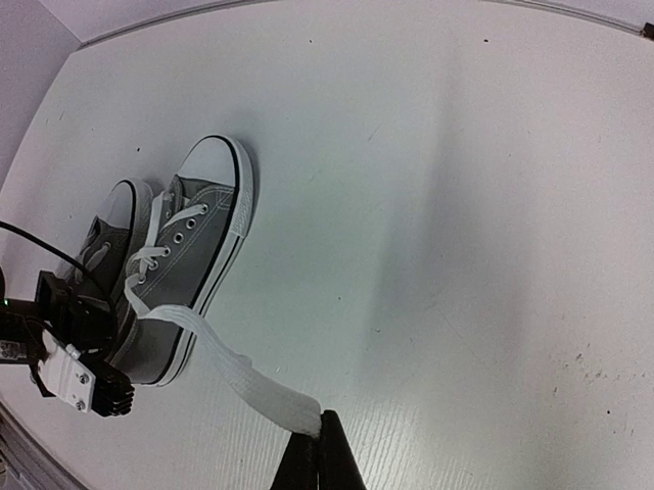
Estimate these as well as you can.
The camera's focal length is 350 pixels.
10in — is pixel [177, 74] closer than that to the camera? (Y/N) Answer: N
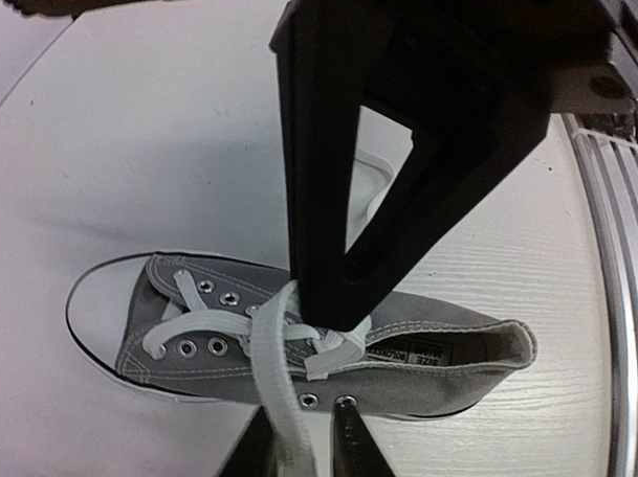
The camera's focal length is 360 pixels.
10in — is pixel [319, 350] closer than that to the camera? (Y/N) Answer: Y
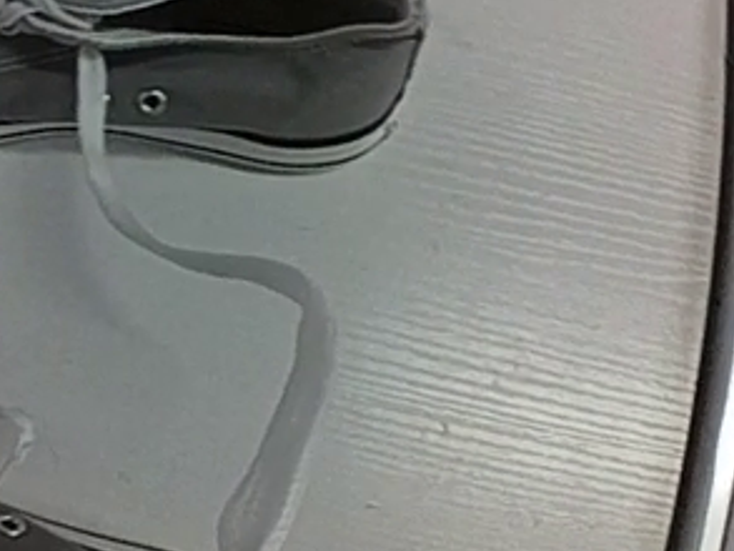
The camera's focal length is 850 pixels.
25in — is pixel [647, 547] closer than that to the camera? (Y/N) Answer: Y
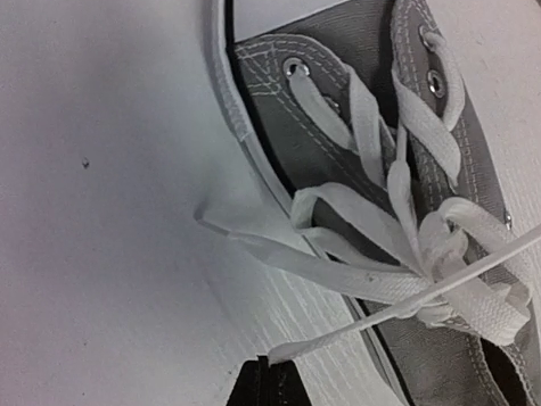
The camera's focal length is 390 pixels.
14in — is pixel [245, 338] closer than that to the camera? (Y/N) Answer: Y
